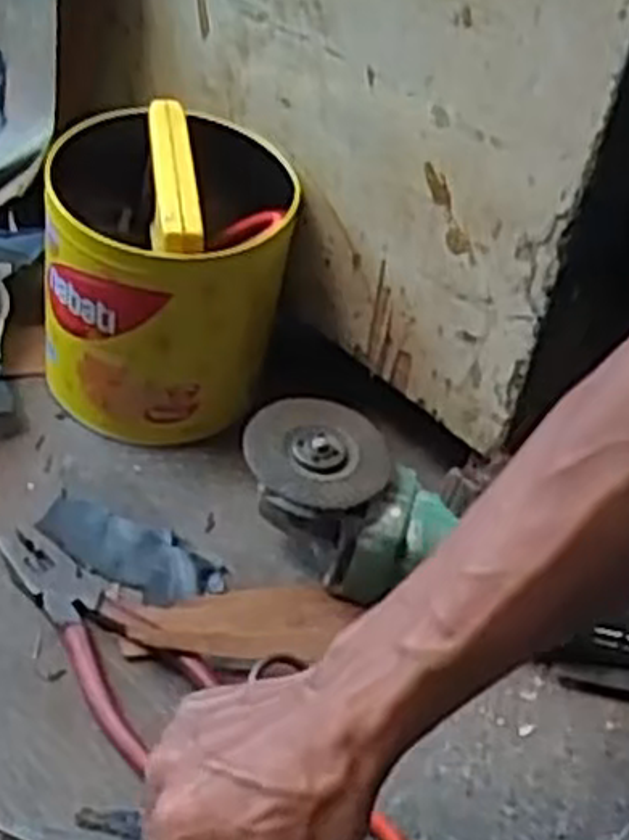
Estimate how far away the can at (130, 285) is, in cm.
71.6
